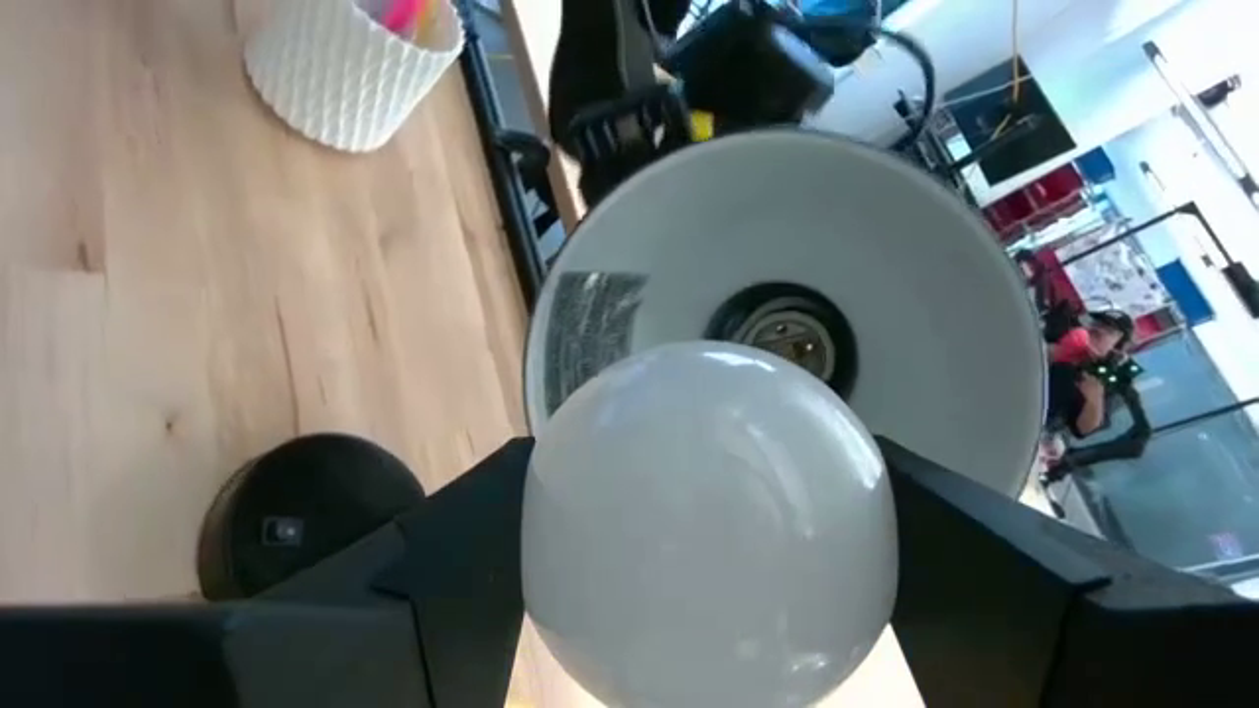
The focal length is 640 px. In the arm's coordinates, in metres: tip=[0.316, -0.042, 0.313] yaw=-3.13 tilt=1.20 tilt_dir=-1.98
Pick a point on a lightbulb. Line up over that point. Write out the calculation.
Lightbulb: at (703, 518)
Going straight down, the gripper lands at: (154, 702)
Gap right in the image: about -0.016 m, after correcting for the viewing angle (in raw pixels, the point is right of the landing spot)
Gap up in the image: about -0.019 m, after correcting for the viewing angle (in raw pixels, the point is above the landing spot)
Image right, in the arm's axes = (cos(yaw), sin(yaw)) = (cos(-3.13), sin(-3.13)) = (-1.000, -0.012)
Image up, in the arm's axes = (-sin(yaw), cos(yaw)) = (0.012, -1.000)
Move = gap right * image right + gap up * image up = -0.016 * (-1.000, -0.012) + (-0.019) * (0.012, -1.000) = (0.016, 0.019) m
New position = tip + move = (0.316, -0.042) + (0.016, 0.019) = (0.332, -0.023) m
Distance to move = sqrt(0.016^2 + 0.019^2) = 0.025 m
Already lined up (within 0.02 m)? 0.025 >= 0.02, so no
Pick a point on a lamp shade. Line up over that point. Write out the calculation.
Lamp shade: at (866, 246)
Going straight down, the gripper lands at: (154, 702)
Gap right in the image: about 0.055 m
Gap up in the image: about 0.082 m
Image right, in the arm's axes = (cos(yaw), sin(yaw)) = (cos(-3.13), sin(-3.13)) = (-1.000, -0.012)
Image up, in the arm's axes = (-sin(yaw), cos(yaw)) = (0.012, -1.000)
Move = gap right * image right + gap up * image up = 0.055 * (-1.000, -0.012) + 0.082 * (0.012, -1.000) = (-0.054, -0.083) m
New position = tip + move = (0.316, -0.042) + (-0.054, -0.083) = (0.262, -0.125) m
Distance to move = sqrt((-0.054)^2 + (-0.083)^2) = 0.099 m
Already lined up (within 0.02 m)? 0.099 >= 0.02, so no
